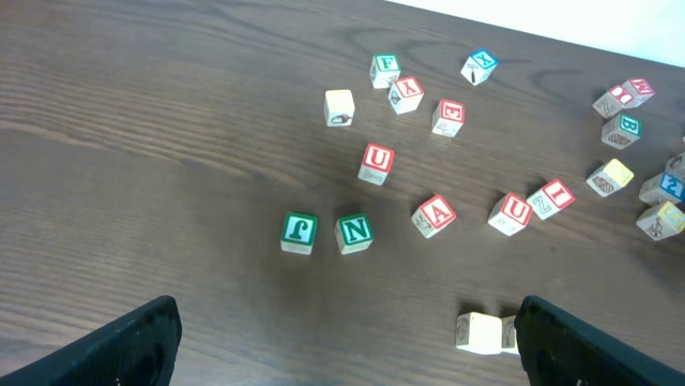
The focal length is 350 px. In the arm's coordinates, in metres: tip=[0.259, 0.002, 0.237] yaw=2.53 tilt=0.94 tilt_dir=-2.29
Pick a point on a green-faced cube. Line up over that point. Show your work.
Green-faced cube: at (301, 223)
Where the gripper would land: (302, 355)
Offset right in the picture ≈ -0.010 m
Offset up in the picture ≈ 0.113 m
Picture right, in the arm's axes = (cos(yaw), sin(yaw)) = (cos(2.53), sin(2.53)) = (-0.819, 0.574)
Picture up, in the arm's axes = (-sin(yaw), cos(yaw)) = (-0.574, -0.819)
Move = offset right · picture right + offset up · picture up = -0.010 · (-0.819, 0.574) + 0.113 · (-0.574, -0.819) = (-0.057, -0.098) m
New position = tip + move = (0.259, 0.002) + (-0.057, -0.098) = (0.202, -0.096) m
Distance to move = √((-0.057)² + (-0.098)²) = 0.113 m
Lined up to begin with (within 0.02 m)? 0.113 ≥ 0.02, so no
